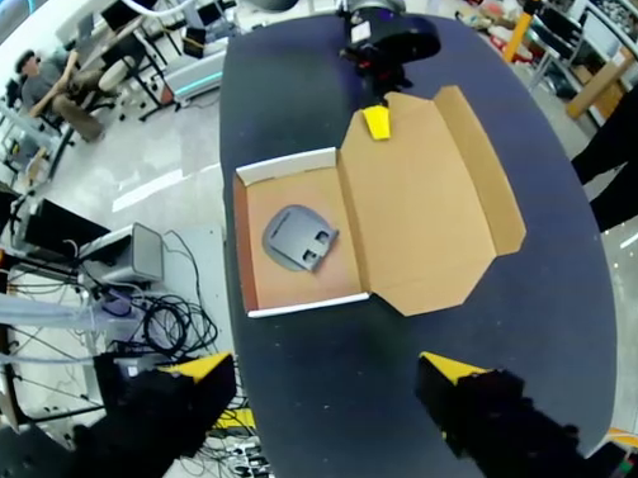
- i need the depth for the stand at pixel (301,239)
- 13.2 inches
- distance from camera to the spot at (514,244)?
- 8.7 inches
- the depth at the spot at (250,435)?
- 36.1 inches
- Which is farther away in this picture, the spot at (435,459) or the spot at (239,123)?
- The spot at (239,123)
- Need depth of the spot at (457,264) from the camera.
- 10.1 inches
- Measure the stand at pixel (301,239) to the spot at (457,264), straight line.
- 7.5 inches
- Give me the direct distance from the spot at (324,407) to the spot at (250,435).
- 37.7 inches
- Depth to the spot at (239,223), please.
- 13.3 inches
